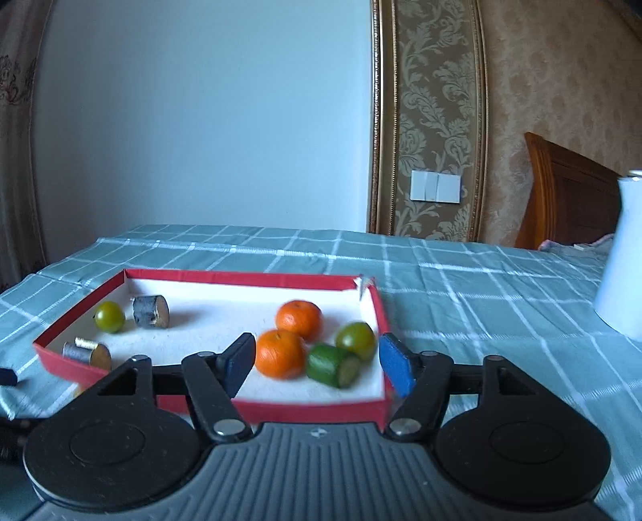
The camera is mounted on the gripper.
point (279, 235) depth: 24 inches
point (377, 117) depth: 29 inches
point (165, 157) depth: 31 inches
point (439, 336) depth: 11 inches
